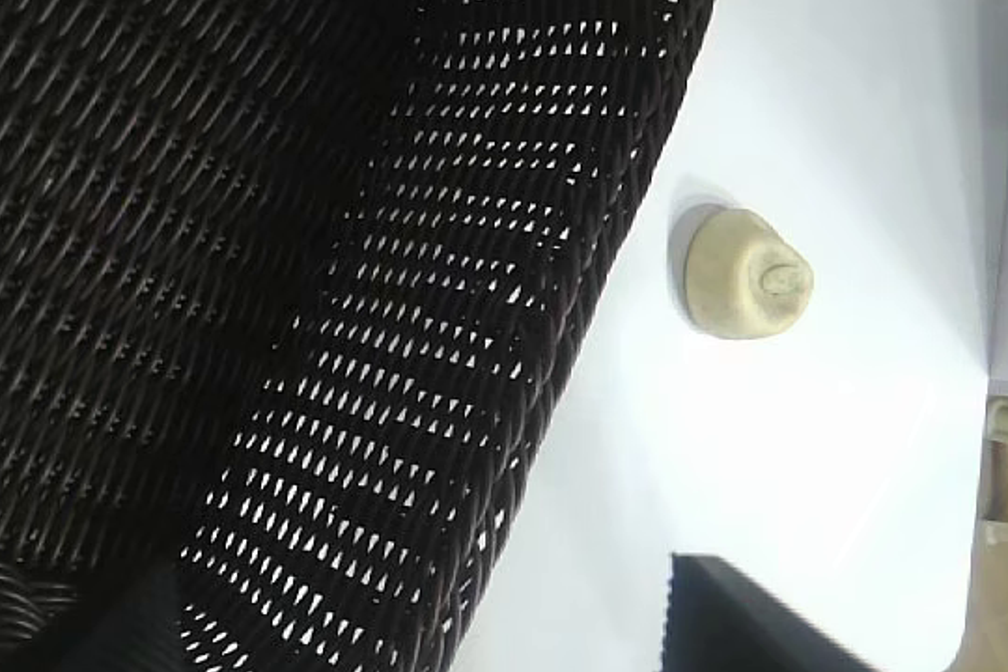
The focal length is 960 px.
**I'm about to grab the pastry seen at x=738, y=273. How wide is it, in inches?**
The pastry seen at x=738, y=273 measures 2.3 in across.

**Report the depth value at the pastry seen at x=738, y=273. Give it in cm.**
The pastry seen at x=738, y=273 appears at a camera distance of 42.2 cm.

